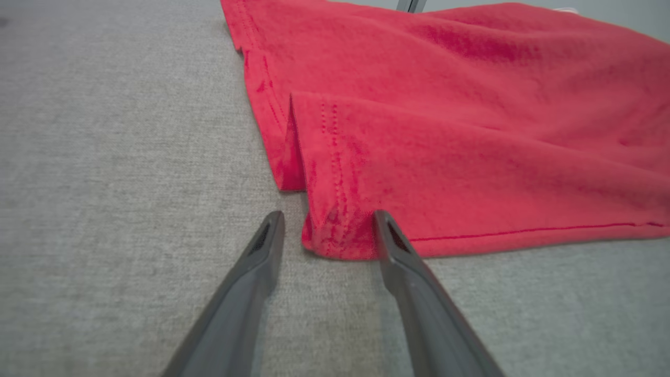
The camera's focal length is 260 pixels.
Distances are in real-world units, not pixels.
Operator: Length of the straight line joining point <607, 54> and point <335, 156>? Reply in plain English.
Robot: ~8.7 in
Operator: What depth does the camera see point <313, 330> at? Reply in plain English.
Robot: The camera is 3.4 in from point <313, 330>.
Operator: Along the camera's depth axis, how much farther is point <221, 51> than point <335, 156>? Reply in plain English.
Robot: 3.0 in more distance.
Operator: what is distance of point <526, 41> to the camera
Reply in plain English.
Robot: About 6.9 in.
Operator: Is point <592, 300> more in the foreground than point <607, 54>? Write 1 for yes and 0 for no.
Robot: 1
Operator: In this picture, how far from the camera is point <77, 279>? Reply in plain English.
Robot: Depth: 3.2 in.
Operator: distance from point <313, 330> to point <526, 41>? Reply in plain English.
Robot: Best guess: 9.1 in.
